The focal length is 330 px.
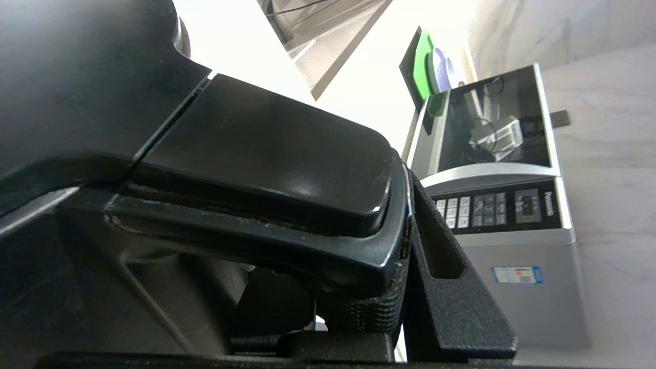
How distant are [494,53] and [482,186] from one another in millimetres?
1056

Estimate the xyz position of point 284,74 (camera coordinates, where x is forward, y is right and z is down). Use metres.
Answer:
(0.481, -0.067, -0.165)

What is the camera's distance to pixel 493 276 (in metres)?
0.546

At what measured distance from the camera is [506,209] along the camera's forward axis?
19.66 inches

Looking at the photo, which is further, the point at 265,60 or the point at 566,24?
the point at 566,24

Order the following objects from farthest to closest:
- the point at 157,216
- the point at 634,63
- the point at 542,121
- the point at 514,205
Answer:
the point at 634,63 > the point at 542,121 > the point at 514,205 > the point at 157,216

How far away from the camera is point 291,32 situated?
1.450m

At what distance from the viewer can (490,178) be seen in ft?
1.753

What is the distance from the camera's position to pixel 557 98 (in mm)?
1176

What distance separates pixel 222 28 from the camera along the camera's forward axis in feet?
1.298

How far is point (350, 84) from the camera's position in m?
0.631

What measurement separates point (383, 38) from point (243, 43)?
0.467 meters

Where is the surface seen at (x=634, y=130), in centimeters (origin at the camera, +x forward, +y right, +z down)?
(90.2, 84.1, -15.6)

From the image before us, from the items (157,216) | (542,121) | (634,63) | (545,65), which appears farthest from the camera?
(545,65)

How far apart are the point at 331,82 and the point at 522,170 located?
347 millimetres

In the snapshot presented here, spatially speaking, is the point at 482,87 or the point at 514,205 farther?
the point at 482,87

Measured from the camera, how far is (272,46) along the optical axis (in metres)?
0.471

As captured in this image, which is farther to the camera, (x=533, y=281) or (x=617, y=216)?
(x=617, y=216)

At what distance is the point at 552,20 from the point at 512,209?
1.110 metres

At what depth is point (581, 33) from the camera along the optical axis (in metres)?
1.205

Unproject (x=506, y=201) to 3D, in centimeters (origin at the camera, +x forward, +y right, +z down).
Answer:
(50.7, 27.2, 2.2)

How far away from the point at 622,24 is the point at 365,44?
1076 millimetres

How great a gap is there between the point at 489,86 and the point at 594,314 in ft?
1.695
